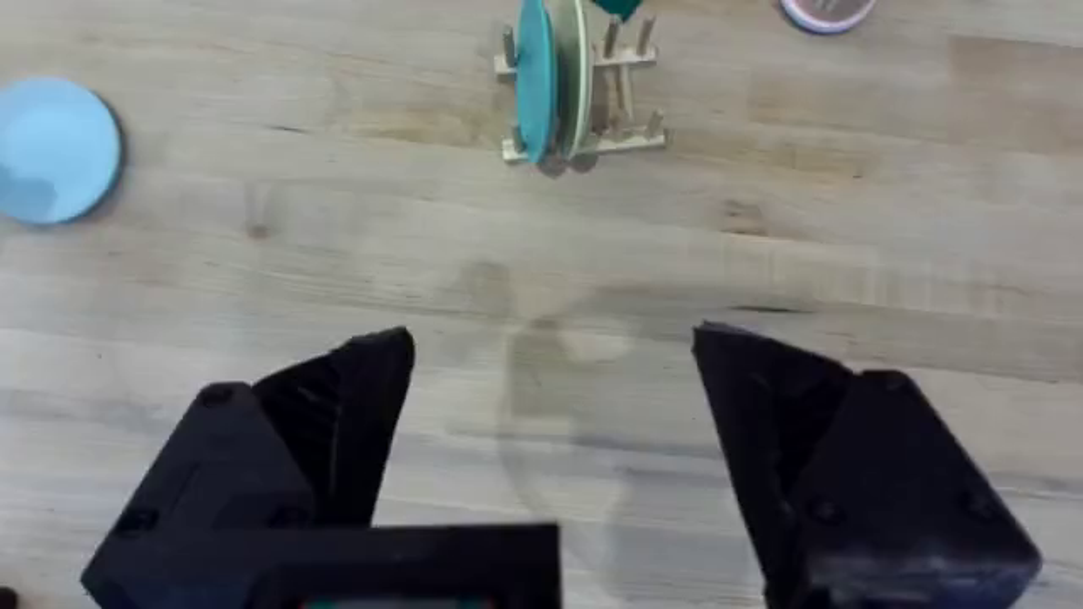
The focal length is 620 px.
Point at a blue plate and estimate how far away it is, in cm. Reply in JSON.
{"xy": [58, 126], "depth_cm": 48.6}
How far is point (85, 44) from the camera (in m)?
0.49
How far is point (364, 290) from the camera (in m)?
0.49
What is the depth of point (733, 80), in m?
0.50
